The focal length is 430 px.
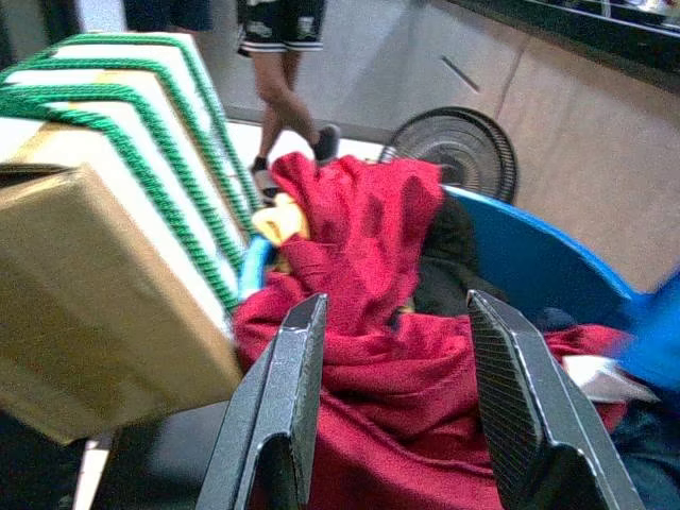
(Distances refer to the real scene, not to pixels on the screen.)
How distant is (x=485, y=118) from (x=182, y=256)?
2.800 feet

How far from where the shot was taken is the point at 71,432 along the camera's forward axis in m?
0.252

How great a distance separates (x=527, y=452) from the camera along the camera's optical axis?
0.068m

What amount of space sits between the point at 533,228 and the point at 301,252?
233mm

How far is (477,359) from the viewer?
98mm

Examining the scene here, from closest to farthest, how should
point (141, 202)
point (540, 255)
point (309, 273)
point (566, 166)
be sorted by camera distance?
1. point (141, 202)
2. point (309, 273)
3. point (540, 255)
4. point (566, 166)

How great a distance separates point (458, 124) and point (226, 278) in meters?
0.809

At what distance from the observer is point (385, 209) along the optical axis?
36.2 cm

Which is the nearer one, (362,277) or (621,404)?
(621,404)

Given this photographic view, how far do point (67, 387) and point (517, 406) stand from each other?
0.232m

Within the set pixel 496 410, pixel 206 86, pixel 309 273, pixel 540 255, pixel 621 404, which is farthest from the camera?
pixel 540 255

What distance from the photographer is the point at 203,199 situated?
268 mm

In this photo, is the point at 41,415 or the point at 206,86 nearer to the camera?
the point at 41,415

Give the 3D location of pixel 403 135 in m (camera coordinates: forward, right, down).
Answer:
(0.948, 0.124, -0.258)

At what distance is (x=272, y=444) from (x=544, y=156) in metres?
0.945

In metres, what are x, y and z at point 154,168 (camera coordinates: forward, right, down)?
(0.217, -0.096, -0.043)

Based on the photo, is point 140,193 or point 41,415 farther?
point 41,415

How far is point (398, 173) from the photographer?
38.4cm

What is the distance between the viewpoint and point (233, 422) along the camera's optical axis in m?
0.070

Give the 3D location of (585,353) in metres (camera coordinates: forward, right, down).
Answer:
(0.266, 0.147, 0.061)

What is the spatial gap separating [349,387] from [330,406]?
13mm

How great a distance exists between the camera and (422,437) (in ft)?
0.708

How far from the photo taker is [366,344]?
239 millimetres
